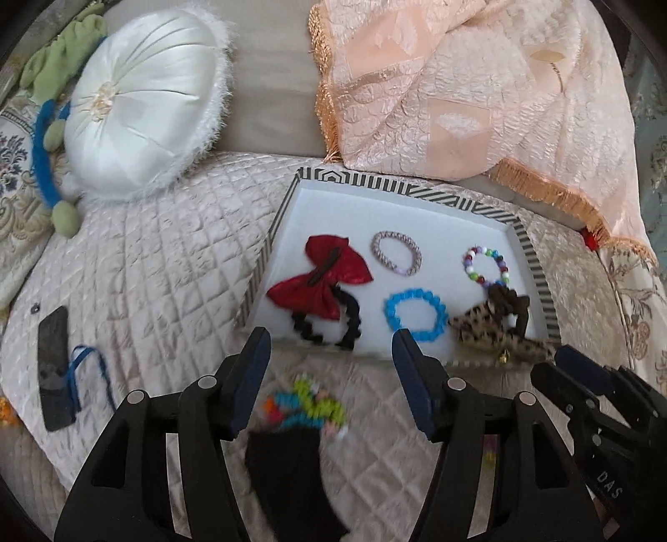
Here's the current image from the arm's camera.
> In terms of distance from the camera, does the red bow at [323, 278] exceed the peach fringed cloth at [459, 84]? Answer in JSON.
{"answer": false}
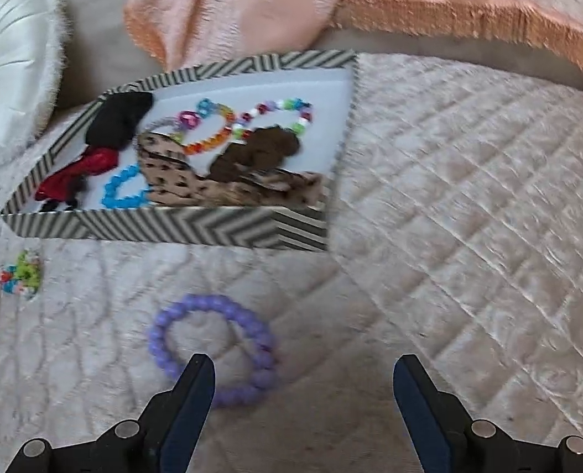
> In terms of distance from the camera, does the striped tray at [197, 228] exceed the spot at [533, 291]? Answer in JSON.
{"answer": true}
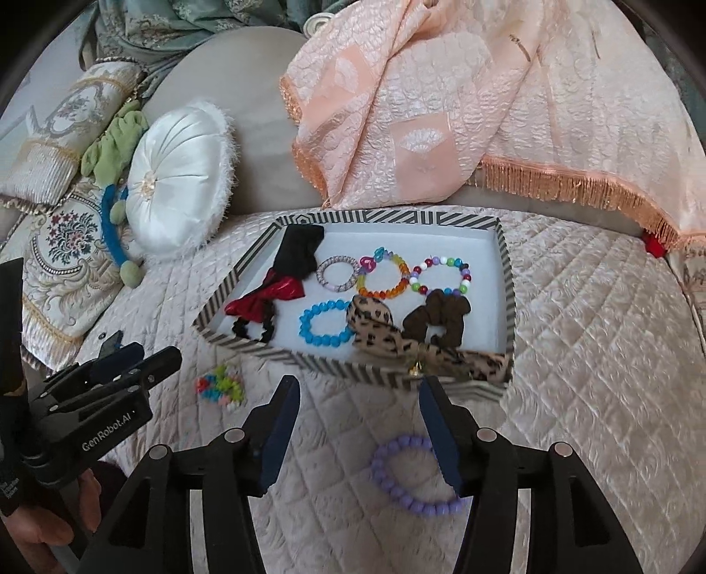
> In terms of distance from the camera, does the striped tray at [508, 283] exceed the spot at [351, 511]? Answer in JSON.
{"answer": true}
